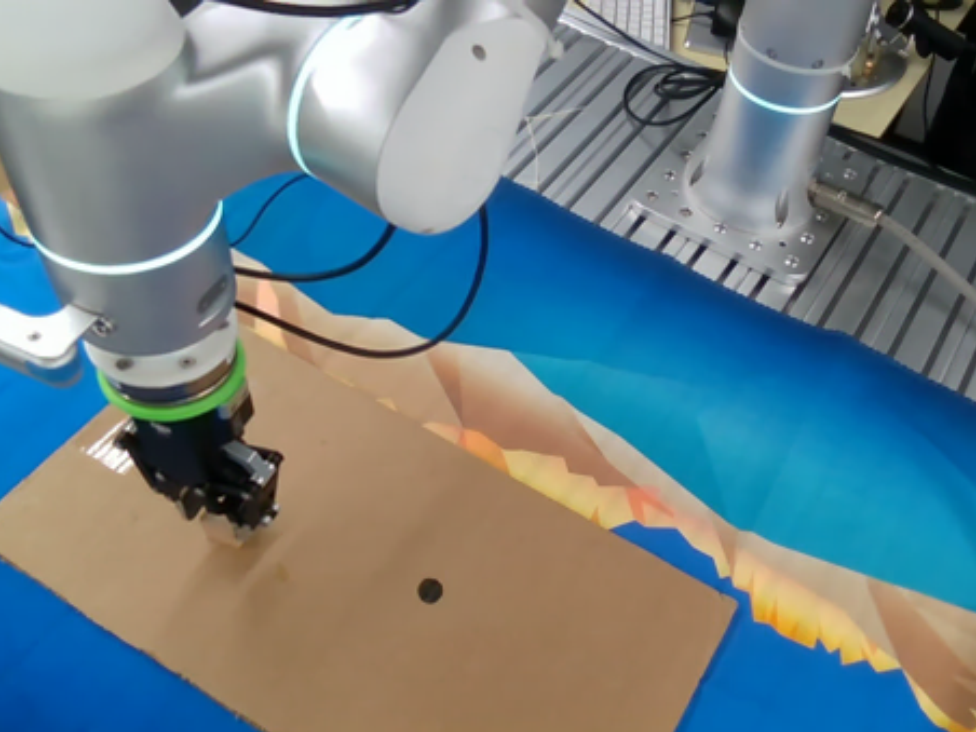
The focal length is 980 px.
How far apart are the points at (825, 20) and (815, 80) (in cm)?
6.8
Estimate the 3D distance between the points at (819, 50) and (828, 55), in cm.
1.2
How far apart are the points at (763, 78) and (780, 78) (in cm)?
1.9
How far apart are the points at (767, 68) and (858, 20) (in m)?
0.096
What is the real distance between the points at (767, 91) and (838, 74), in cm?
7.3
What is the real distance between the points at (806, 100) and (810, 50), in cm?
5.9
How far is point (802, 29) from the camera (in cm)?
94.5
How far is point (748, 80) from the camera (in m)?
1.018
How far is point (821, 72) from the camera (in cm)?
98.2
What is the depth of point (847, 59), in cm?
98.7
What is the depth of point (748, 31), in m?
0.992
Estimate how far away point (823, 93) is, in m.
1.007
